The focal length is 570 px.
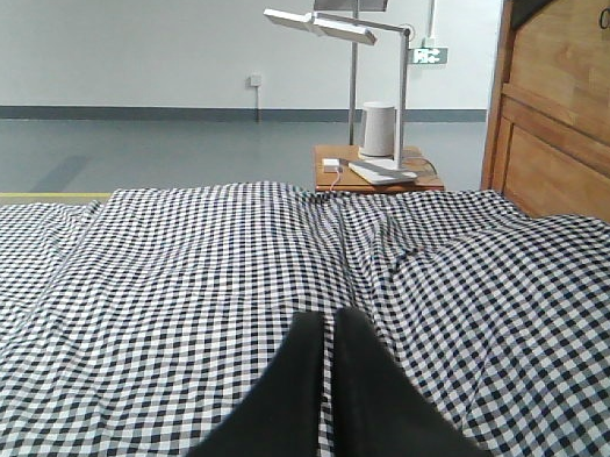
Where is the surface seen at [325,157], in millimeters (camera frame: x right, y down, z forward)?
(76, -244, 1973)

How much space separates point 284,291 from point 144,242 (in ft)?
1.26

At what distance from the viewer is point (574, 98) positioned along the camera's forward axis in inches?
43.03

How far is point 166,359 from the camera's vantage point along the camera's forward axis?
2.528ft

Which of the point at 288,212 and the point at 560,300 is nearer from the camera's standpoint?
the point at 560,300

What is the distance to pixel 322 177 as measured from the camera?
177.3cm

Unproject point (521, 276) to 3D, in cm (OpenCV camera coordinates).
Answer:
(31.2, 6.9, 82.1)

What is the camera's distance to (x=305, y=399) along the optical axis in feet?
0.27

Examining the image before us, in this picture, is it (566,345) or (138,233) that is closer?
(566,345)

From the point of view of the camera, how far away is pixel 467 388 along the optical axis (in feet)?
2.42

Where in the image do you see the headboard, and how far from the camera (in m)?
[605, 112], 0.987 m

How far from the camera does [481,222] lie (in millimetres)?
1317

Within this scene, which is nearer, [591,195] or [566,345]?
[566,345]

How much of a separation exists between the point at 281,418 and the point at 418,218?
1.30m

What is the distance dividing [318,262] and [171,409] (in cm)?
42.7

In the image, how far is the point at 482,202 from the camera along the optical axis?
1430 mm

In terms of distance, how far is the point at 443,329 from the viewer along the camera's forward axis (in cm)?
83.8

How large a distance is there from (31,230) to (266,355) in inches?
34.09
